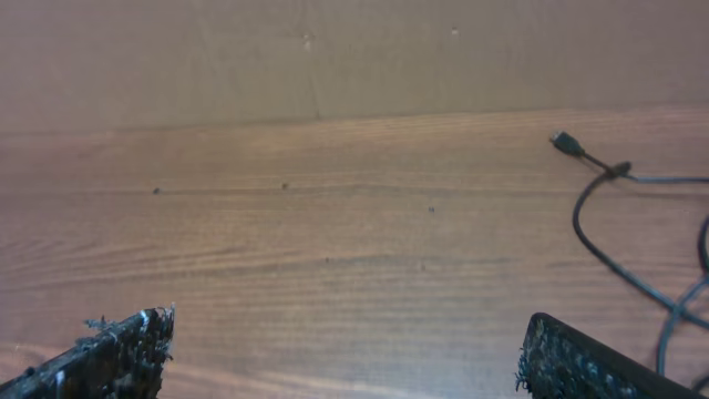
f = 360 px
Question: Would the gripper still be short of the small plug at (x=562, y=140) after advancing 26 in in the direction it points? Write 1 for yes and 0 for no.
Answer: 0

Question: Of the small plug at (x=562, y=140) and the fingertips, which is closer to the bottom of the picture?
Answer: The fingertips

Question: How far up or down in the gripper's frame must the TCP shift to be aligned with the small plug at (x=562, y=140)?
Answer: 1.6 in down

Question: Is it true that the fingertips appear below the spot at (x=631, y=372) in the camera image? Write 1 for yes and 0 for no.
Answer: 0

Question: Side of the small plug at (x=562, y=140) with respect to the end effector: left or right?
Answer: Right!

